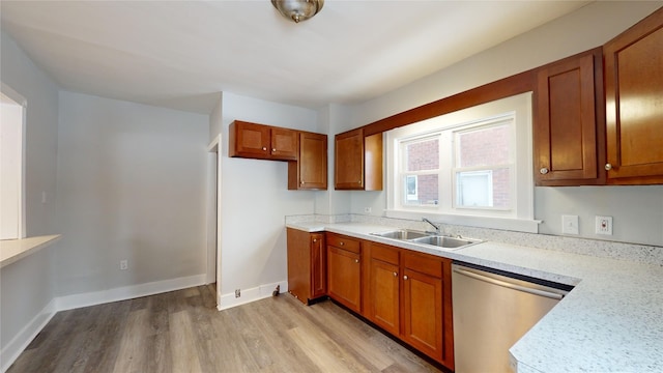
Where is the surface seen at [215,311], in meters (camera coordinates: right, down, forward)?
(-1.28, 1.39, 2.90)

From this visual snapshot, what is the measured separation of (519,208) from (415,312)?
3.73 ft

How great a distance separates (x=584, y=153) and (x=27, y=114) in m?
4.16

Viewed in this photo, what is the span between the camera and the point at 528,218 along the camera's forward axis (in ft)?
6.41

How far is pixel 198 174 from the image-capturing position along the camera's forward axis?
3793 millimetres

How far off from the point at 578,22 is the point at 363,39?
55.5 inches

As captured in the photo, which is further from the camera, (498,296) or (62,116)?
(62,116)

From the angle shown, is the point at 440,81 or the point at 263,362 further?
the point at 440,81

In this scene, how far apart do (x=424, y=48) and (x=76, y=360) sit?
3743mm

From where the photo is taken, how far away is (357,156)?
3105 millimetres

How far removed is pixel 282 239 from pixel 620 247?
3.06 meters

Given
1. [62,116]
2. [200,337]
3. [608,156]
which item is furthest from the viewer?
[62,116]

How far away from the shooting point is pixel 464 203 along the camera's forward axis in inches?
97.8

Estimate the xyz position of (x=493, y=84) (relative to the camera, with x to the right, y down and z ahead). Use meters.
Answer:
(1.19, -0.75, 1.92)

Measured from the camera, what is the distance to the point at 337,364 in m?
1.98

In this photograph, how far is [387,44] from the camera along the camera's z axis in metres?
2.08

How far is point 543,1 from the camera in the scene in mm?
1634

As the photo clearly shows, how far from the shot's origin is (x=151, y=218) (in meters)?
3.48

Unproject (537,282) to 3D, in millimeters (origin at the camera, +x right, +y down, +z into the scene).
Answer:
(1112, 518, 1411)

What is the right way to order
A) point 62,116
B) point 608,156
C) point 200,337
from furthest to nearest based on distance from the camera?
1. point 62,116
2. point 200,337
3. point 608,156

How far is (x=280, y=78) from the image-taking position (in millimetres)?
2689

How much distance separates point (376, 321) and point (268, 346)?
3.19 feet

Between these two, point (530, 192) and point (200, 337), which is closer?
point (530, 192)
